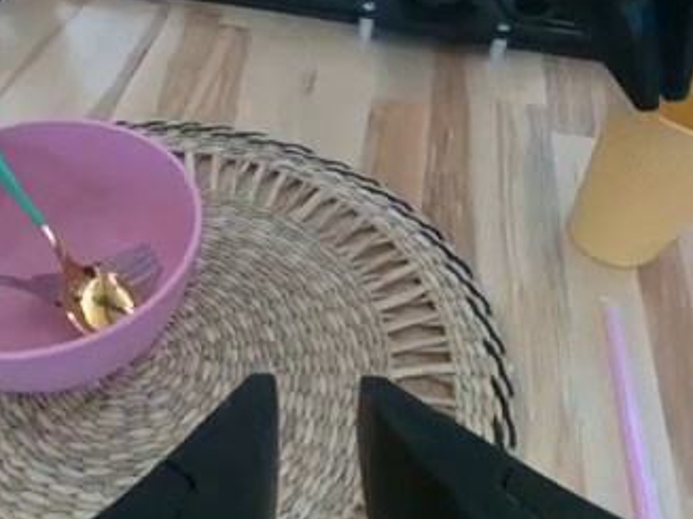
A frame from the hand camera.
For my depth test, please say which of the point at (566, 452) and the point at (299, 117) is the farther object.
the point at (299, 117)
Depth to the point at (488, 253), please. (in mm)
about 428 mm
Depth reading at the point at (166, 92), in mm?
about 493 mm
